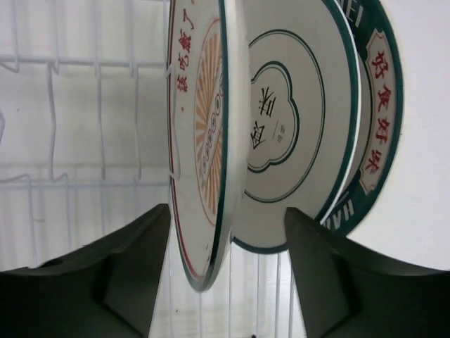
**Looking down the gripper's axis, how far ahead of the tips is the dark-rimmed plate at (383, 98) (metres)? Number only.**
0.033

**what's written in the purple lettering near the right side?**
the lettering near the right side is red, not purple.

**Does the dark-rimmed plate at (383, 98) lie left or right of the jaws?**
right

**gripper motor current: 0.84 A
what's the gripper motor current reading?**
the gripper motor current is 0.84 A.

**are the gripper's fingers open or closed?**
the fingers are open, with a gap between them.

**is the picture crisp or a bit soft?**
a bit soft and blurry

